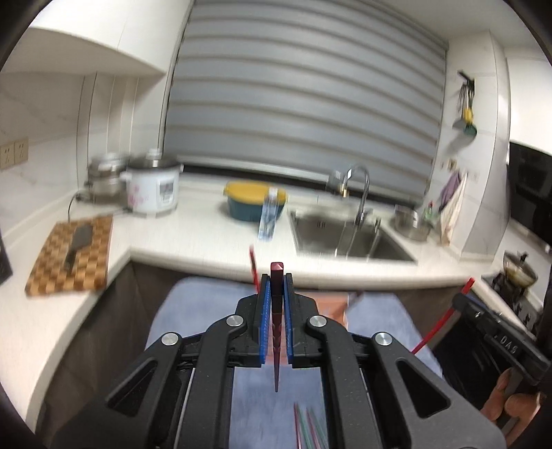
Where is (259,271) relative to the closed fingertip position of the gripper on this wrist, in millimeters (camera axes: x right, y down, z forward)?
(-48, 103, 477)

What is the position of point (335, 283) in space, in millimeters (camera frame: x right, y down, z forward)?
(188, 188, 645)

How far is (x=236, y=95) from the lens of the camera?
36.82 inches

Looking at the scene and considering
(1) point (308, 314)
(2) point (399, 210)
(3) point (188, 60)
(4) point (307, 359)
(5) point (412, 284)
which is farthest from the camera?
(2) point (399, 210)

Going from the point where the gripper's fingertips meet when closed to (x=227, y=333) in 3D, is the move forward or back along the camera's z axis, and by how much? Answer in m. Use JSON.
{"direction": "back", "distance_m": 0.058}

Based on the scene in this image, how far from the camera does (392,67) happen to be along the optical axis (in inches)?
34.18

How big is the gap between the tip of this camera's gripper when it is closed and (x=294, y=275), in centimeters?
51.0

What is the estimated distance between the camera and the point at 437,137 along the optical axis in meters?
1.048

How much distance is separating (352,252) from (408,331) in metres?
0.690

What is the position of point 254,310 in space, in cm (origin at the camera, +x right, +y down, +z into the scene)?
(-1.0, 4.0, 9.2)

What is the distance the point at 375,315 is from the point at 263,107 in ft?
3.400

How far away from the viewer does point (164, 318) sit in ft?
1.427

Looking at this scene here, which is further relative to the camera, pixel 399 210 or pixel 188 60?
pixel 399 210

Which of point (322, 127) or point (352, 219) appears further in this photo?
point (352, 219)

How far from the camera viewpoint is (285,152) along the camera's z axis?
108.0 centimetres

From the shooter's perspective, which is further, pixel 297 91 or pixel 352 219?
pixel 352 219

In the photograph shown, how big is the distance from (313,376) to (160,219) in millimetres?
767

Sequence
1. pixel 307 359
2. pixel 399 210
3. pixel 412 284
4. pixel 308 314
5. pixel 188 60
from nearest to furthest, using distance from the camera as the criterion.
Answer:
1. pixel 307 359
2. pixel 308 314
3. pixel 412 284
4. pixel 188 60
5. pixel 399 210

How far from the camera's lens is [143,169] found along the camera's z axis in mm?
668

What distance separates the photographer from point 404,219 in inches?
40.91

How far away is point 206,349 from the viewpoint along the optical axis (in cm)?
6.3

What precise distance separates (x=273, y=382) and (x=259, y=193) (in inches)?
32.20

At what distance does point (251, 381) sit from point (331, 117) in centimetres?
116.2

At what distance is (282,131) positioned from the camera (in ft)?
3.382

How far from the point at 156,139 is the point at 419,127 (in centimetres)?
157.2

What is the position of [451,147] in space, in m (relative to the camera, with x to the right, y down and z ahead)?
(1.124, -0.491, 0.953)

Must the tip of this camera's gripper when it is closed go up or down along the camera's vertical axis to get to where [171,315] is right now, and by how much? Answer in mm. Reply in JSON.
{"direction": "down", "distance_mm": 193}
